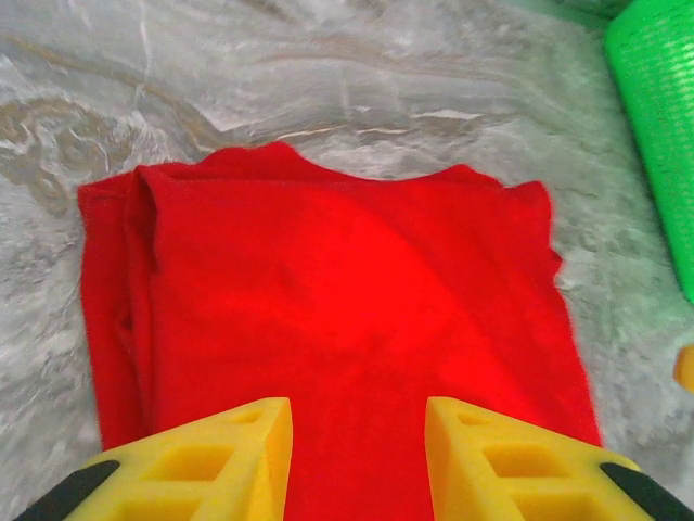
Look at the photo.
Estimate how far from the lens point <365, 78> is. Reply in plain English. Depth: 261 mm.
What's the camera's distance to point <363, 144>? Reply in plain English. About 250 mm from the camera.
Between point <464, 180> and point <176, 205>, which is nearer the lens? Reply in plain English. It's point <176, 205>.
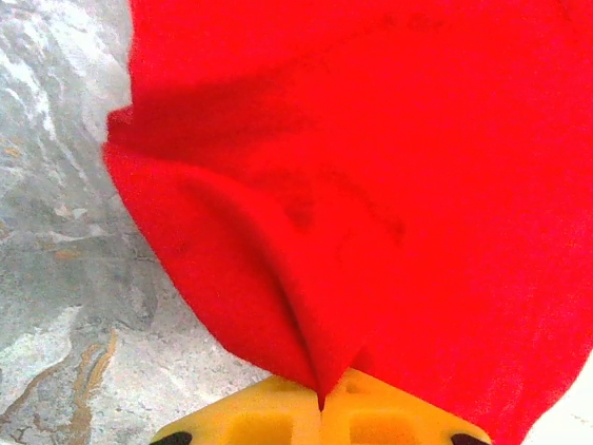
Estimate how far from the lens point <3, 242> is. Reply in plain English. Depth: 107 mm.
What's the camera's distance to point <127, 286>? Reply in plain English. About 114 mm from the camera.
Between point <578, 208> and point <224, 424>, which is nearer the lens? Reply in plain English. It's point <224, 424>.
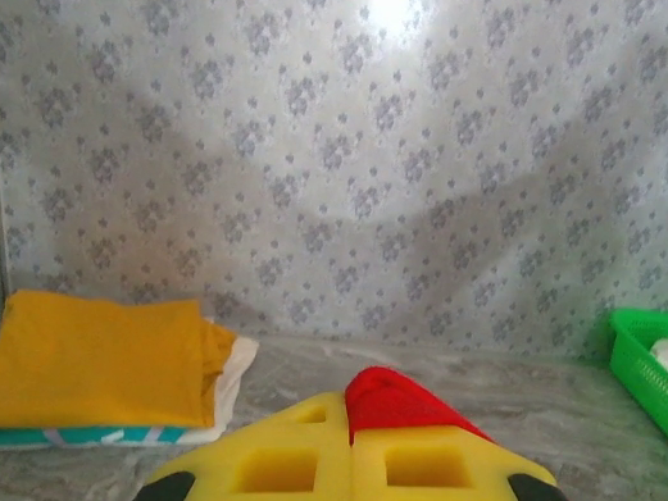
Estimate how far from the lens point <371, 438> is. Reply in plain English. Depth: 73 mm.
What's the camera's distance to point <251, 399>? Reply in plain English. About 654 mm from the camera.
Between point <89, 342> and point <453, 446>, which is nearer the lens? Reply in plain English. It's point <453, 446>.
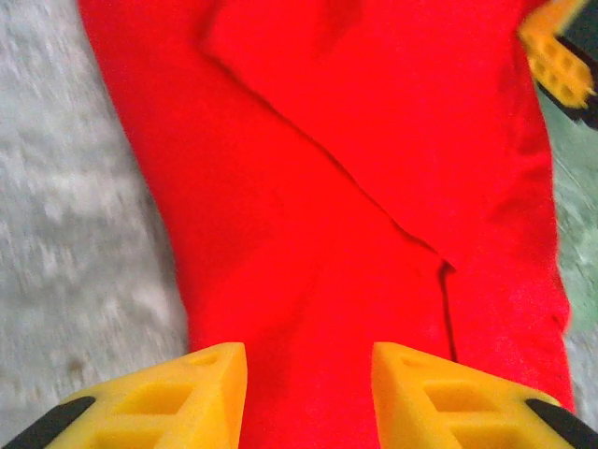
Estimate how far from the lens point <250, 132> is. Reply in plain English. Depth: 137 mm.
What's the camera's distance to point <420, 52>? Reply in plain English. About 190 mm from the camera.
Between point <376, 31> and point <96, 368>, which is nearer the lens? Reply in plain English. It's point <96, 368>.
